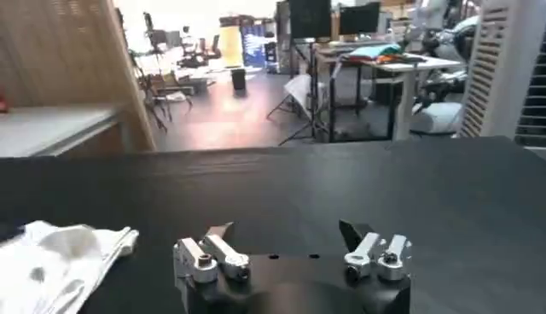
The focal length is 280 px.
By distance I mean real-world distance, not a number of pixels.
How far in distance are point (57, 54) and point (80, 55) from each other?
4.68 inches

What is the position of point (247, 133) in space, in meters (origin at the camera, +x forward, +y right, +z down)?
(3.276, -0.321, -0.317)

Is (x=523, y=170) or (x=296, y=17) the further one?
(x=296, y=17)

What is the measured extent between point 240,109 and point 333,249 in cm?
405.4

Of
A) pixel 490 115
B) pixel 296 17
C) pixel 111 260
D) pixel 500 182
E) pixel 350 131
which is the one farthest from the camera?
pixel 350 131

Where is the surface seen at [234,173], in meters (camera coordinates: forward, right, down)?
(0.525, -0.077, 0.024)

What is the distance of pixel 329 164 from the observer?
0.528 meters

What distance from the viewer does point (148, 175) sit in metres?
0.551

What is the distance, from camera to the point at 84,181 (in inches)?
21.78

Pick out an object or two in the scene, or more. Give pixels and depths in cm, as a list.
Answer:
- shirt [60,256]: 33.7 cm

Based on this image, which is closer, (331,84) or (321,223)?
(321,223)

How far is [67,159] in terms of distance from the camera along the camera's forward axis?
0.670m

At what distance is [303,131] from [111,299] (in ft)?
9.497

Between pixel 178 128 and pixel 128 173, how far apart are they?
3277mm

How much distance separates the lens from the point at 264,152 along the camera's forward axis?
601mm

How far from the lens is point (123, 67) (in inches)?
40.87

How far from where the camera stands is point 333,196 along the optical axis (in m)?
0.430

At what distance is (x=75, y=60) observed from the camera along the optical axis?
126.7 centimetres
